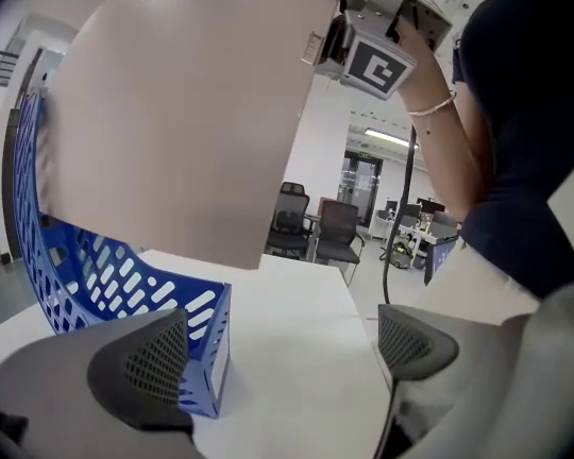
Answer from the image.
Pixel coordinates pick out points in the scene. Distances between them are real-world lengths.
What's the straight distance from pixel (x=291, y=321) over to pixel (x=188, y=281)? Reply in plain English.
The 3D distance between pixel (x=291, y=321) and pixel (x=188, y=281) comes to 20.7 cm.

Based on this photo, what's the distance between pixel (x=308, y=111) and pixel (x=274, y=231)? Reply in plain English.
Pixel (x=274, y=231) lies at a distance from pixel (x=308, y=111) of about 201.2 cm.

How far does pixel (x=308, y=111) lie from the point of view of this shot? Reply in plain English.
The picture puts pixel (x=308, y=111) at a depth of 222.6 cm.

Between pixel (x=246, y=355) and pixel (x=282, y=320), how far is it? Reply in plain English.
The vector from pixel (x=282, y=320) to pixel (x=246, y=355) has a length of 9.9 cm.

